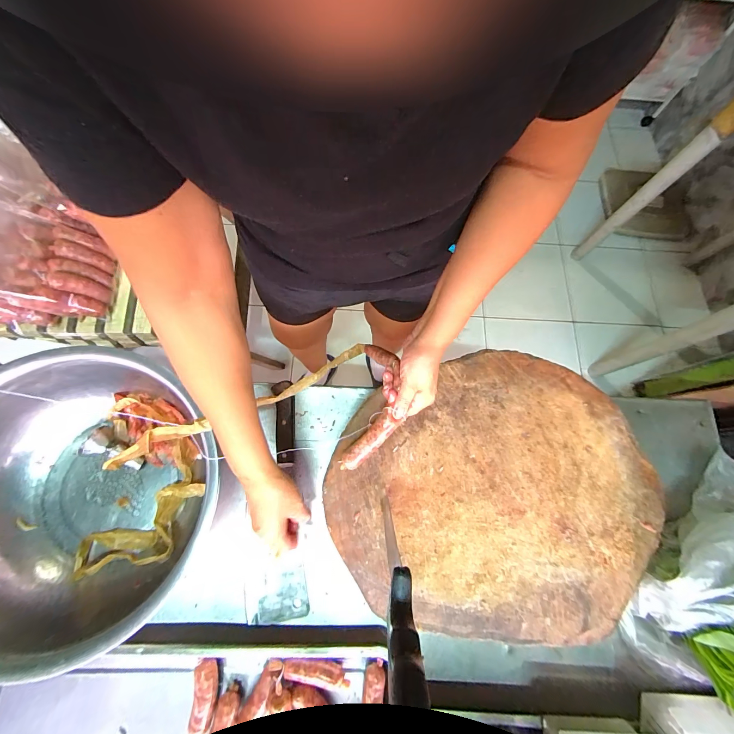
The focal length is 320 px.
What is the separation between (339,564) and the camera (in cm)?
51.5

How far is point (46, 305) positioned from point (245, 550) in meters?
0.471

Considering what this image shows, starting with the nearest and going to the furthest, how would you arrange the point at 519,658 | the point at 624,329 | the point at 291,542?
1. the point at 291,542
2. the point at 519,658
3. the point at 624,329

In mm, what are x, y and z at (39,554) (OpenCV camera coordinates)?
(-476, 273, 464)

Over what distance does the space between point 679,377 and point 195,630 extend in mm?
1543

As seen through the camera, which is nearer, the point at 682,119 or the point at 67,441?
the point at 67,441

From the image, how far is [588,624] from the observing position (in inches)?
16.29

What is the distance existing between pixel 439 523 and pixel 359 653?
214mm

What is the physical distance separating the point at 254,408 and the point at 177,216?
0.218 m

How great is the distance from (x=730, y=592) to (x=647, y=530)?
0.293 ft

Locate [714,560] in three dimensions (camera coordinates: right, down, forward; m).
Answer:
(0.420, 0.233, 0.386)

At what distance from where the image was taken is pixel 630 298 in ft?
4.658

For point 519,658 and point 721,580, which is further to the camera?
point 519,658

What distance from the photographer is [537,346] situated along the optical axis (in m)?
1.282

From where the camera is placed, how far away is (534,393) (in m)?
0.489

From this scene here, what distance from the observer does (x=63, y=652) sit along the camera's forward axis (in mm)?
360

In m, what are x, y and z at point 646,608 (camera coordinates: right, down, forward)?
(0.366, 0.316, 0.418)

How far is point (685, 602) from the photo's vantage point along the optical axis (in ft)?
1.259

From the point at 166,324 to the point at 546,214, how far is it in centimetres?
40.2

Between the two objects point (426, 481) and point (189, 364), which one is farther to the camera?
point (426, 481)

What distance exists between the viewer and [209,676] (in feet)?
1.438

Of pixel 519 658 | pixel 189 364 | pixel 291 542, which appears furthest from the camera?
pixel 519 658

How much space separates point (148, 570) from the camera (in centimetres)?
46.9
